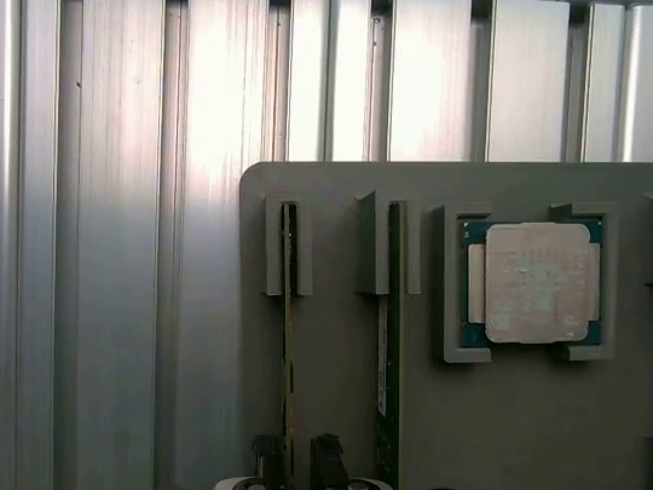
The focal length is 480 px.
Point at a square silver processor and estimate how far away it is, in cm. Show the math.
Pixel: (541, 289)
Edges: (540, 223), (540, 343)
Apparent size = 343 - 223 = 120 px
True size ≈ 4.3 cm
Depth = focal length * true size / apparent size = 480 * 4.3 / 120 = 17.2 cm
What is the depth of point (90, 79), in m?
0.183
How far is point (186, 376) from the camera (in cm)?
18.6
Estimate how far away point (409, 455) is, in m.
0.183
